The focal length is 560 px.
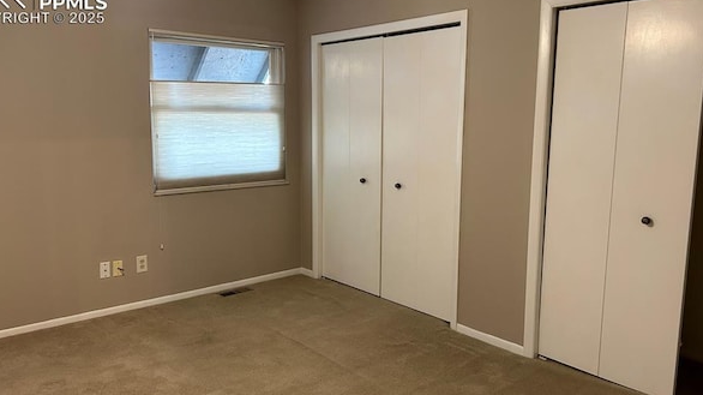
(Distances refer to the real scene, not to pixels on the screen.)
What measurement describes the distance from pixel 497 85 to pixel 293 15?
6.75 feet

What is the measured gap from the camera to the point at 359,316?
12.7 feet

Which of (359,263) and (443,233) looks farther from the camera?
(359,263)

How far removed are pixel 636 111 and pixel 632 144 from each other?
0.53 feet

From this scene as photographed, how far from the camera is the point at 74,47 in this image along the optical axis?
3501 millimetres

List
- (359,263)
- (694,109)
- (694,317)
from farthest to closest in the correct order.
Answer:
(359,263) > (694,317) > (694,109)

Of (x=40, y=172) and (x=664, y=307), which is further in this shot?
(x=40, y=172)

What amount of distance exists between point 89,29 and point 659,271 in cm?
357

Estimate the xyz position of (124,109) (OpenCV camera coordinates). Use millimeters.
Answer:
(-1541, -593, 3745)

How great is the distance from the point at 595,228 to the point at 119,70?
10.2ft

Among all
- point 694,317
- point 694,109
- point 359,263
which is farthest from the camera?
point 359,263

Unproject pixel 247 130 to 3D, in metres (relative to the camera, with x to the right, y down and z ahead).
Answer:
(-0.82, -0.53, 4.40)

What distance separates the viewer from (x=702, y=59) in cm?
248

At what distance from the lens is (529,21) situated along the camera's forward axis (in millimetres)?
3054

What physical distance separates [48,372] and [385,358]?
1836 mm

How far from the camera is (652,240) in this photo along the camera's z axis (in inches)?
107

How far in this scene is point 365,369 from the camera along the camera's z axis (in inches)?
121

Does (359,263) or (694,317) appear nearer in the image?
(694,317)

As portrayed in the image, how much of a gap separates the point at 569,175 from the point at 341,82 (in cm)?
200

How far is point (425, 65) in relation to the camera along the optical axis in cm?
369

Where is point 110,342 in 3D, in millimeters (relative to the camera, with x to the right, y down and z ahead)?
(-1463, 883, 3358)

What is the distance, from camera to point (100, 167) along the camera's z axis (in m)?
3.68

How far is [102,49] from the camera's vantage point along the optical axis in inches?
142
